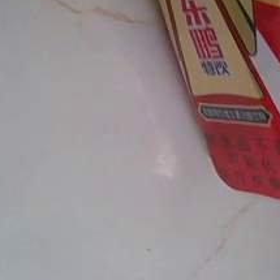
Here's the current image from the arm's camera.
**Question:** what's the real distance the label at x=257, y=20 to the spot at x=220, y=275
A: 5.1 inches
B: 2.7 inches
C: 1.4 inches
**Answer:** A

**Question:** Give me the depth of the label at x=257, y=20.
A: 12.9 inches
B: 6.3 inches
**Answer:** B

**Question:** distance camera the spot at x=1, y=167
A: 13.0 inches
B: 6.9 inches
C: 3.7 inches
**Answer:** B

